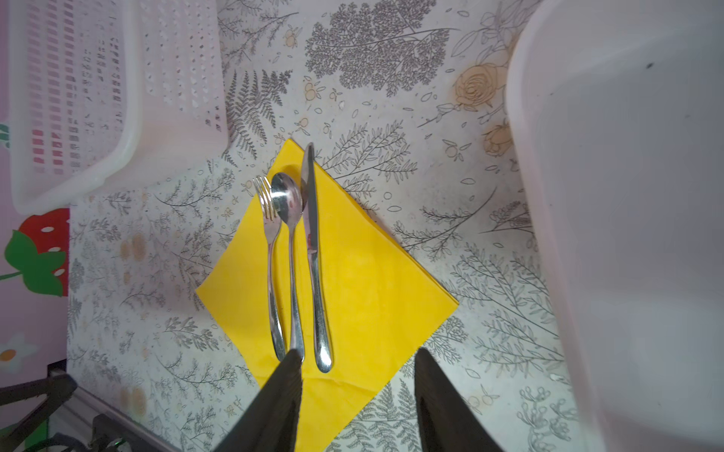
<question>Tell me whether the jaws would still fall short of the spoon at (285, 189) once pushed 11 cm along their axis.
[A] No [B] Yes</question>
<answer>[B] Yes</answer>
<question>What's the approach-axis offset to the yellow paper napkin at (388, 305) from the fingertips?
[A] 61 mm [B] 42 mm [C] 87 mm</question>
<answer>[C] 87 mm</answer>
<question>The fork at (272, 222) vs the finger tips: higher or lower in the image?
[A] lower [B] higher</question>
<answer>[B] higher</answer>
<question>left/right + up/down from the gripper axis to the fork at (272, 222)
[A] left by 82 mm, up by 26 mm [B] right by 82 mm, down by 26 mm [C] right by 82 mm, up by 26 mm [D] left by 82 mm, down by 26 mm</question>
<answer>[D] left by 82 mm, down by 26 mm</answer>
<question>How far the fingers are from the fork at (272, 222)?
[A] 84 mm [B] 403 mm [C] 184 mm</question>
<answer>[C] 184 mm</answer>
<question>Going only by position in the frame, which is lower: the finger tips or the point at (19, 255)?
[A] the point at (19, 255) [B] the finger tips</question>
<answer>[B] the finger tips</answer>
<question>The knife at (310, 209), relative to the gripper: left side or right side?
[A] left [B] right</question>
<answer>[A] left</answer>
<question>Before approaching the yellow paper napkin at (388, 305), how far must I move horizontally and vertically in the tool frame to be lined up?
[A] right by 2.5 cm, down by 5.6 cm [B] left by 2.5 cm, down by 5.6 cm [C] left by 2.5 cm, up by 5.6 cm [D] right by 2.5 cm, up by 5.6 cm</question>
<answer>[A] right by 2.5 cm, down by 5.6 cm</answer>
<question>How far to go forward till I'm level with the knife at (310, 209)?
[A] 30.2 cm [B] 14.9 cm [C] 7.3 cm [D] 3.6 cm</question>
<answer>[B] 14.9 cm</answer>
